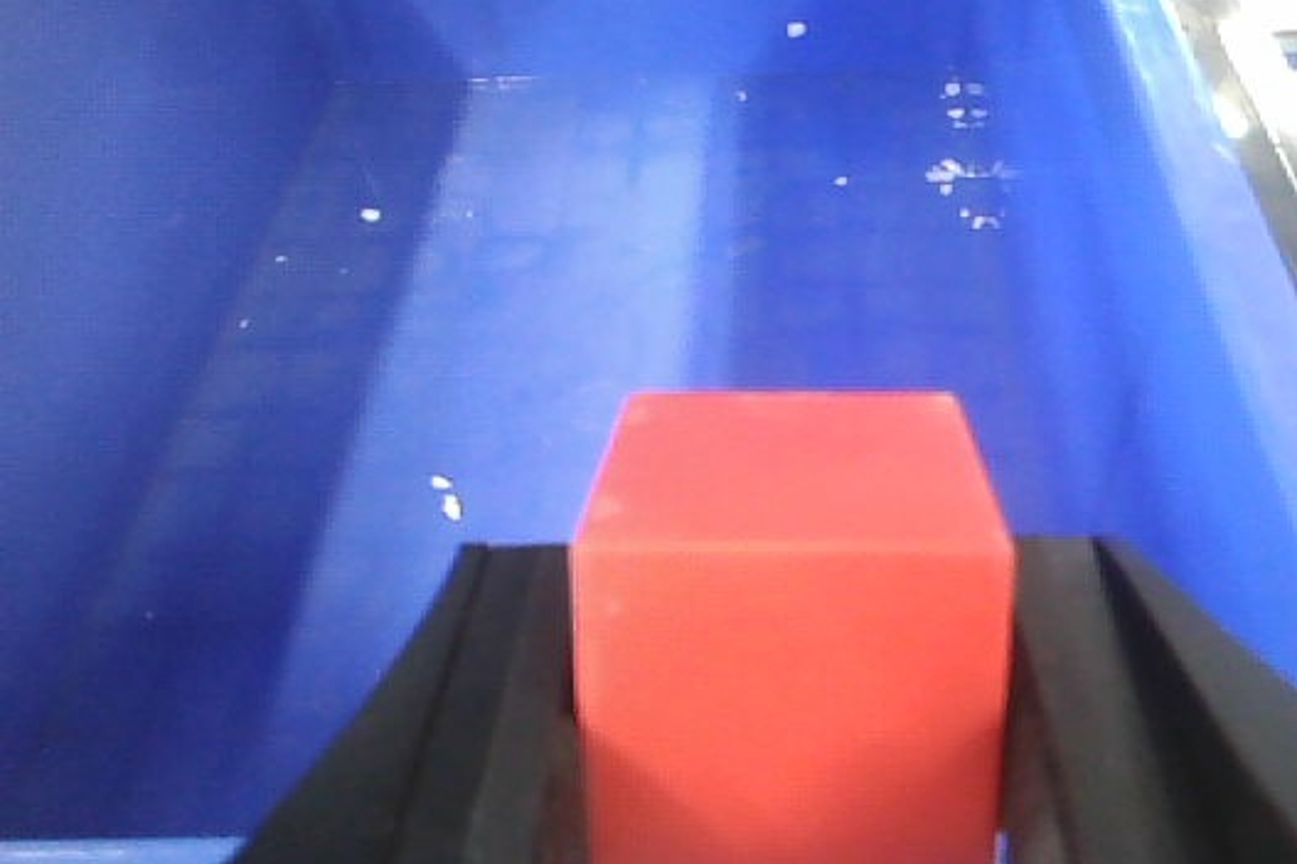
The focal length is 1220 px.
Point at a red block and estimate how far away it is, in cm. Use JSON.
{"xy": [791, 557], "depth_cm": 9.3}
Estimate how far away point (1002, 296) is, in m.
0.479
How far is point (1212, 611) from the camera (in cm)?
25.5
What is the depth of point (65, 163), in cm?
38.9
